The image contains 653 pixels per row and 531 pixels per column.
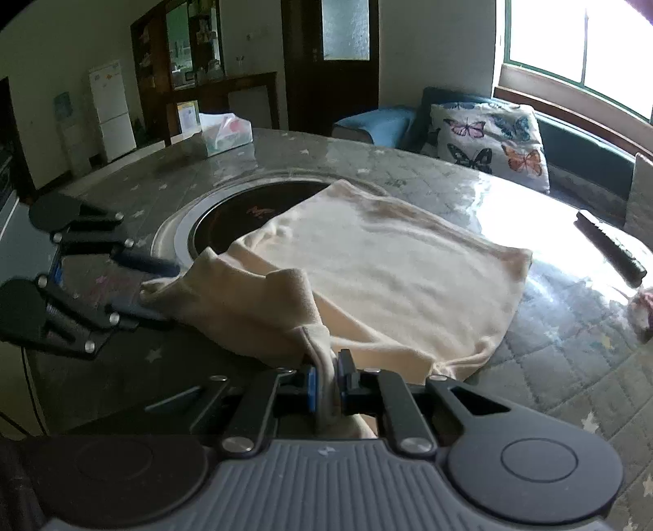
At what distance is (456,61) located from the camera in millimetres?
1373

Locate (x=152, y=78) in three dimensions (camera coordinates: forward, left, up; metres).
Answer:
(3.099, 2.532, 2.975)

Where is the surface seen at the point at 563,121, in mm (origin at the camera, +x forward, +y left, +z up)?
(1282, -1511, 1040)

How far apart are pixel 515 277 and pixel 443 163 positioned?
0.341m

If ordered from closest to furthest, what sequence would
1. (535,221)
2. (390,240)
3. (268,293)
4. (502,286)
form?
(268,293), (502,286), (390,240), (535,221)

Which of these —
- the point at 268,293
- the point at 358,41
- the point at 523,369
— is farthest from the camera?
the point at 358,41

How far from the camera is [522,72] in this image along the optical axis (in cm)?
152.1

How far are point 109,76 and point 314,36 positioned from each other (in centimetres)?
288.2

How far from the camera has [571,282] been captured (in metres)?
0.271

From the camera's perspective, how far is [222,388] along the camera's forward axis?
8.5 centimetres

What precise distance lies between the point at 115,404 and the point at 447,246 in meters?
0.360

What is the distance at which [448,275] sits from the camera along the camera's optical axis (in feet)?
0.918

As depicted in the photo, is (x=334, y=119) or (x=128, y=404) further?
(x=334, y=119)

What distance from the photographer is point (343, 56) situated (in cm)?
207.8

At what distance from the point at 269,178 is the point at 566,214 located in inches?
20.58

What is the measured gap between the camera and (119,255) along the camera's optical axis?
19.7 centimetres

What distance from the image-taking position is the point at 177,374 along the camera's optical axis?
209 mm

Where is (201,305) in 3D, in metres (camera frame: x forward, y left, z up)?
(0.196, 0.087, -0.015)

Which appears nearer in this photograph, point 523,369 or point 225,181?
point 523,369

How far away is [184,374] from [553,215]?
54.5cm

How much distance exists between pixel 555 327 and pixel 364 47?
2602mm

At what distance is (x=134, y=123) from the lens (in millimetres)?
3458

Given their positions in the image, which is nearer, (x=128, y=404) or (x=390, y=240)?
(x=128, y=404)
